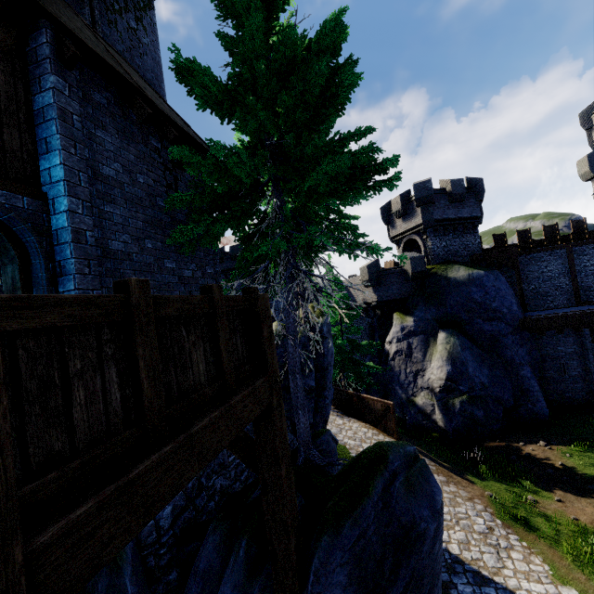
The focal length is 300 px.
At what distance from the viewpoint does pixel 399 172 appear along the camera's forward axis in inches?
225

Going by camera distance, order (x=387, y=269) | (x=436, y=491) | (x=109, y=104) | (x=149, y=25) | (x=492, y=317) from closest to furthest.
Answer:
(x=436, y=491)
(x=109, y=104)
(x=149, y=25)
(x=492, y=317)
(x=387, y=269)

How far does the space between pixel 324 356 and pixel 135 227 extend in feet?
23.7

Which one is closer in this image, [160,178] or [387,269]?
[160,178]

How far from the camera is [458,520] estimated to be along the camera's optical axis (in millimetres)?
10891

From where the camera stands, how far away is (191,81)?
6426mm

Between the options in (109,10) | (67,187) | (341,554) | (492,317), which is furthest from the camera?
(492,317)

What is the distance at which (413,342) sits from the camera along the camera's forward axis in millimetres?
21156

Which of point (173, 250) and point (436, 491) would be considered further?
point (173, 250)

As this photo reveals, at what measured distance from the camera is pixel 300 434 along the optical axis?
6117 millimetres

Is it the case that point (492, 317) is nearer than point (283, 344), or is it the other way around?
point (283, 344)

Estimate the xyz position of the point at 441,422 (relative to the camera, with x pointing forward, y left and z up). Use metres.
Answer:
(18.12, -8.81, -7.67)

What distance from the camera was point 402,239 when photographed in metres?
28.0

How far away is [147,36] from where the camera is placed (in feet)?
41.3

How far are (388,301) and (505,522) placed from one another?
1585 cm

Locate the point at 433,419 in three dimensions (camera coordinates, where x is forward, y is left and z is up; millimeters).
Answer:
(18594, -8571, -7641)

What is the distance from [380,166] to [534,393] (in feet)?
65.2

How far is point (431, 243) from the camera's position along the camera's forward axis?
24.5 metres

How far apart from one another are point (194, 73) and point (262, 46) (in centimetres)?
203

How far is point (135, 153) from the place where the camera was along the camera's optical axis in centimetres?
671

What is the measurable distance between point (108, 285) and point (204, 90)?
14.9 feet

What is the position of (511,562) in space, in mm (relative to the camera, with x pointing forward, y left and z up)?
(9281, -6714, -8310)

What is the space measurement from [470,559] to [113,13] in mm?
22537
